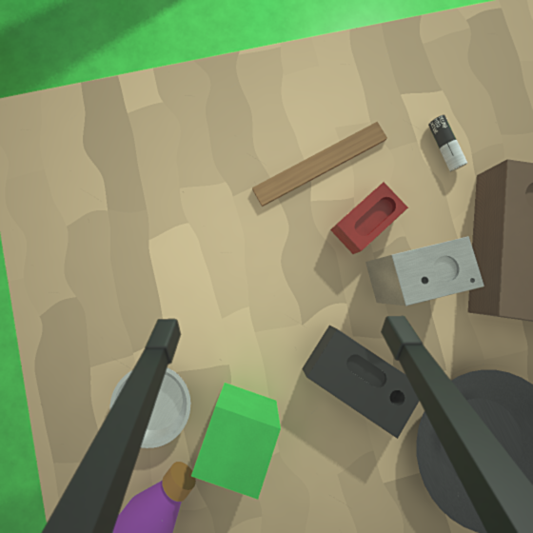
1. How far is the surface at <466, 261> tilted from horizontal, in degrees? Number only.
0
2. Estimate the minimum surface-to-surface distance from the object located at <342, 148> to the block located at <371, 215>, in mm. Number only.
47
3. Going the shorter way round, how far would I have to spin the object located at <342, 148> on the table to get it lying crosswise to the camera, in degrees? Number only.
29
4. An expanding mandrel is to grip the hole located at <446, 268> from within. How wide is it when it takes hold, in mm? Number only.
25
